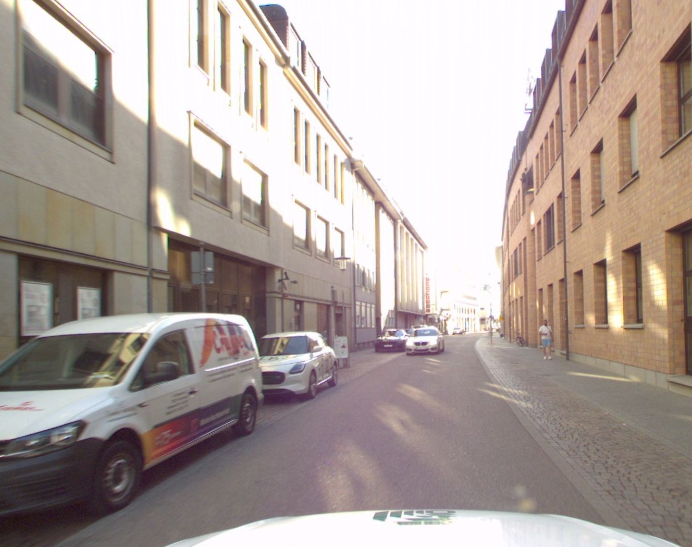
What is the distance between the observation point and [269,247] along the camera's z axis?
1906 cm

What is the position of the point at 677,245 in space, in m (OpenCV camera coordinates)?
(7.33, -0.63, 10.41)

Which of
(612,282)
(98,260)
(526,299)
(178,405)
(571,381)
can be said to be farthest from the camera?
(526,299)

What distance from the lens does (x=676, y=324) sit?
10.3 metres

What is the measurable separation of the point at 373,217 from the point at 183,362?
33.2 metres

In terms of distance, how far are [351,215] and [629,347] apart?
69.0ft

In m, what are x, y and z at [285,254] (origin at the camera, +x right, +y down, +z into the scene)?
(-2.31, -0.73, 21.10)

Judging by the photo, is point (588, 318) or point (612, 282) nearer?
point (612, 282)

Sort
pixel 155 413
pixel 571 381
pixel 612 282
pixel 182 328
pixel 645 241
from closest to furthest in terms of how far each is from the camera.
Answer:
pixel 155 413, pixel 182 328, pixel 645 241, pixel 571 381, pixel 612 282

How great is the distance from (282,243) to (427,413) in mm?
13235

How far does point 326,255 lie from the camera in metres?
27.0

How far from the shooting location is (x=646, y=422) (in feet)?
23.3

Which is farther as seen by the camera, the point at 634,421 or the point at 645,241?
the point at 645,241

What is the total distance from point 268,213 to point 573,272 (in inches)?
473

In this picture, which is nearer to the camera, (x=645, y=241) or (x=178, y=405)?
(x=178, y=405)

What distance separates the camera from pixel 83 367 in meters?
6.57

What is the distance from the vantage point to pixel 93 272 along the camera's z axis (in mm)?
10320

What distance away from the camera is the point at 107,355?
7125 mm

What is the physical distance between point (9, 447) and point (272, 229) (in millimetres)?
15629

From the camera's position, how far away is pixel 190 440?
5.82 metres

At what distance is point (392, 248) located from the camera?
46231 millimetres

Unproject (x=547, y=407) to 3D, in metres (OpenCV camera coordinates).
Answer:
(3.69, 2.39, 8.64)

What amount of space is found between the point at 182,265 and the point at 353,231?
18.5 m
